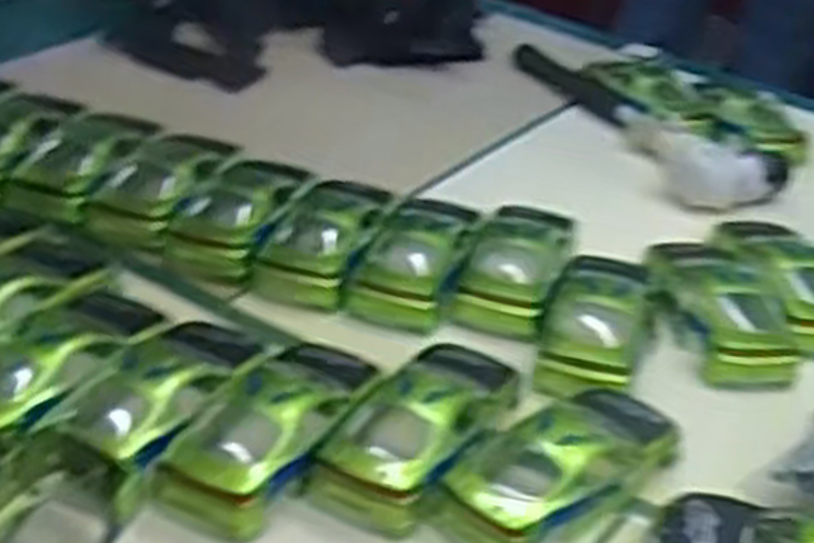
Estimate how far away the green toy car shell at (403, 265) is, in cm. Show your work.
Edge pixels: (433, 199), (381, 325)
Physical size ~ 7.5 cm
Apparent size = sqrt((433 - 381)**2 + (325 - 199)**2) = 136 px
Focal length ~ 1180 px
Distance from the camera = focal length * physical size / apparent size = 1180 * 7.5 / 136 = 65.1 cm
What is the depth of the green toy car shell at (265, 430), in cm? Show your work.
Edge pixels: (328, 346), (193, 521)
Physical size ~ 9.7 cm
Apparent size = sqrt((328 - 193)**2 + (521 - 346)**2) = 221 px
Distance from the camera = focal length * physical size / apparent size = 1180 * 9.7 / 221 = 51.8 cm
